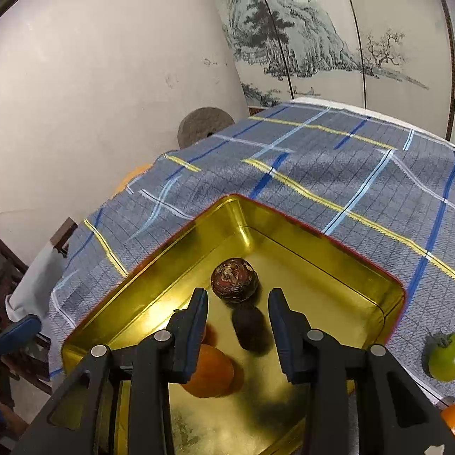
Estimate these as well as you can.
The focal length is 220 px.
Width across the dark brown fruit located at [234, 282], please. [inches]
approximately 1.5 inches
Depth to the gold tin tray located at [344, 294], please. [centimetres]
approximately 15.7 centimetres
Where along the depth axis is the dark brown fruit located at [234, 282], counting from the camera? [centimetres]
approximately 16.8 centimetres
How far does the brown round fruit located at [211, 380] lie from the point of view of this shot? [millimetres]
approximately 117 millimetres
